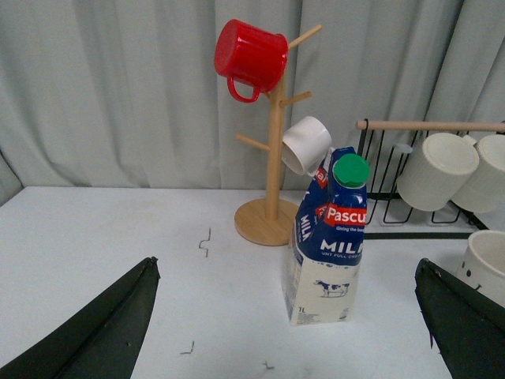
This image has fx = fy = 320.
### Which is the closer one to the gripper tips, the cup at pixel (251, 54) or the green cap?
The green cap

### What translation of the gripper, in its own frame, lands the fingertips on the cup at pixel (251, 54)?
1.0 cm left / 2.8 cm up / 31.2 cm forward

